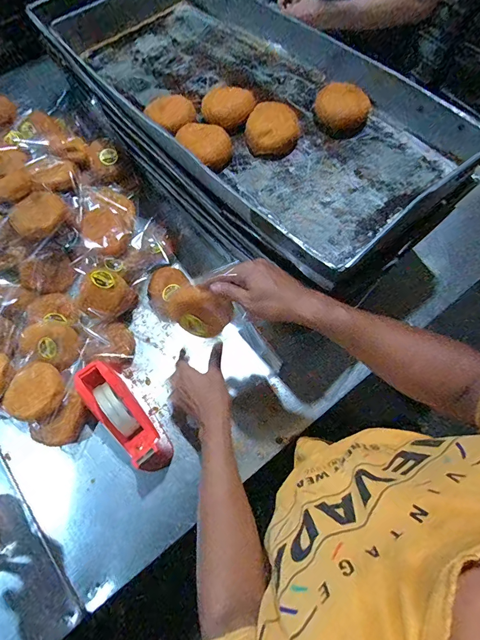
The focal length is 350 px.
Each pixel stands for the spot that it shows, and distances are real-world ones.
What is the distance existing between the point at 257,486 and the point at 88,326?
0.46m

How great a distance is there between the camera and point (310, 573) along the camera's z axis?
0.28m

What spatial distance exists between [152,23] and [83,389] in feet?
2.88

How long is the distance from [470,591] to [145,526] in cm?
56.1

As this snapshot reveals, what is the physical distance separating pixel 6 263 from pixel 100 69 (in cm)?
48.8

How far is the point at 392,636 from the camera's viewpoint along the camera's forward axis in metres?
0.18

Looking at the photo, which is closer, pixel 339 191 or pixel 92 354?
pixel 339 191

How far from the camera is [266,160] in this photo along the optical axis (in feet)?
2.05

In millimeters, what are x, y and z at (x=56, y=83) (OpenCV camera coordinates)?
(-514, -662, 985)

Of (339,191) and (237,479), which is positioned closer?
(237,479)

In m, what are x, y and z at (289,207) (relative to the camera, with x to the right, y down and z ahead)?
(0.082, -0.188, 0.586)

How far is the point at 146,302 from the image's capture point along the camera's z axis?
74.1cm

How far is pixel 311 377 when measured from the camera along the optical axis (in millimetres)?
700

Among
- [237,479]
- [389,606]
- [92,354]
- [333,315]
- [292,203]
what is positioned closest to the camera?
[389,606]

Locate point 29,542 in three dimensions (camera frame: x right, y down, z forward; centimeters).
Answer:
(-36.3, 38.4, 60.5)

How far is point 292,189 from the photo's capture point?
1.969 feet

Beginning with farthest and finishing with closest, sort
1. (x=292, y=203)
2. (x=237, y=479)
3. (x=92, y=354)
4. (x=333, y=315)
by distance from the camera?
1. (x=92, y=354)
2. (x=292, y=203)
3. (x=237, y=479)
4. (x=333, y=315)

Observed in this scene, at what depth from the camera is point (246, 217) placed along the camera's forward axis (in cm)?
54.7

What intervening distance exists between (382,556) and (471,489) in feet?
0.26

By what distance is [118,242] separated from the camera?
66.7 centimetres

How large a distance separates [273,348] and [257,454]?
0.21 m

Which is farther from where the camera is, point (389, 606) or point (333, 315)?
point (333, 315)

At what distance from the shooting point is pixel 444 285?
0.78 m
